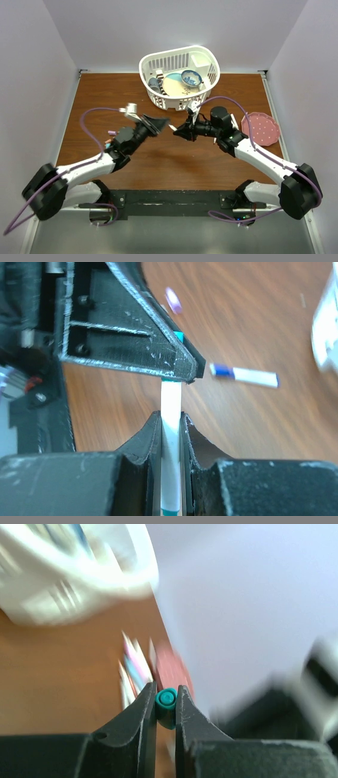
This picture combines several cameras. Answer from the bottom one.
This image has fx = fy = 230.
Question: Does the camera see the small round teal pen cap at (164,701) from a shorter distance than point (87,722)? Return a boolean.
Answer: true

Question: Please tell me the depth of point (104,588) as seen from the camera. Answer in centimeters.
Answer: about 31.7 cm

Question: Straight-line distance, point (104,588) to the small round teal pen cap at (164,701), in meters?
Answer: about 0.238 m

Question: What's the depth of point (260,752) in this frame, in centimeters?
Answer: about 3.1 cm

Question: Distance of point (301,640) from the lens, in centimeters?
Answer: about 64.8 cm

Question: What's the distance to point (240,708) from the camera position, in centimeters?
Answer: about 20.6 cm

